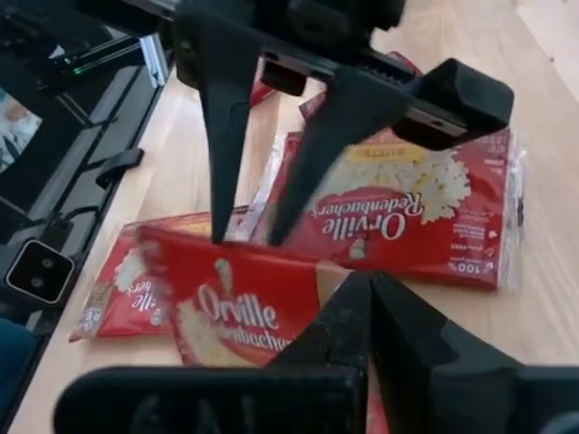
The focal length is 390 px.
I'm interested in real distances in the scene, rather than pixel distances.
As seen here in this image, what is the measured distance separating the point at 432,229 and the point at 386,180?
4.7 cm

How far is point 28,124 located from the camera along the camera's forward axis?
8.058 feet

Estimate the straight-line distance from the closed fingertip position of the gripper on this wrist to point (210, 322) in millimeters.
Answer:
78

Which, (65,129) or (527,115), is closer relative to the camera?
(527,115)

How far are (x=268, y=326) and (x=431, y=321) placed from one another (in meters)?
0.085

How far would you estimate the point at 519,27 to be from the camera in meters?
0.313

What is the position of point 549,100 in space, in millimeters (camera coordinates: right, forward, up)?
(182, 255, 82)

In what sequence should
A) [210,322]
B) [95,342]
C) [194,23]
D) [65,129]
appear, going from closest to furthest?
1. [194,23]
2. [210,322]
3. [95,342]
4. [65,129]

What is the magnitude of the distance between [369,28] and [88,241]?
1.118 feet

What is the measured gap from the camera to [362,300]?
0.082 m

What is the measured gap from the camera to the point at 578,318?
17.2cm

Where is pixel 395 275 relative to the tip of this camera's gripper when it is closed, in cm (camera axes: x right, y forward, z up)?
(3.9, 10.7, -1.4)

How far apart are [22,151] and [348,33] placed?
273.7cm

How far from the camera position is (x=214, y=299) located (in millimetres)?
157

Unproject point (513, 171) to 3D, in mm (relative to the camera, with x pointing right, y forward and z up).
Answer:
(137, 227, 28)

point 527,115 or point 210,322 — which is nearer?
point 210,322

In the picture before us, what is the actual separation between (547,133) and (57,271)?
0.392 m

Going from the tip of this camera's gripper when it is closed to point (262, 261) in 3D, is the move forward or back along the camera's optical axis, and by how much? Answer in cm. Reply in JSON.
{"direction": "forward", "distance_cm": 3.4}

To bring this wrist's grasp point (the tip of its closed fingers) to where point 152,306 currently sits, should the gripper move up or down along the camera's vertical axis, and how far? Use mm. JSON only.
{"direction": "down", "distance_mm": 43}

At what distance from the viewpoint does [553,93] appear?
257 mm

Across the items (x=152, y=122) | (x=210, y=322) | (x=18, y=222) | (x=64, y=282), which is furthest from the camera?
(x=18, y=222)

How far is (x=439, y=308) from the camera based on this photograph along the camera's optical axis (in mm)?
205

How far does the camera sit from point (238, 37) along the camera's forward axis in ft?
0.439

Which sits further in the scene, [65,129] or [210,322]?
[65,129]

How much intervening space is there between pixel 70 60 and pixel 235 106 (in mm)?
689

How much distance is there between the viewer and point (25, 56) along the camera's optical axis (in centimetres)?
66.8

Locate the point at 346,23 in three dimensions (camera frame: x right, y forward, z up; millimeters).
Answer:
(21, 142, 71)
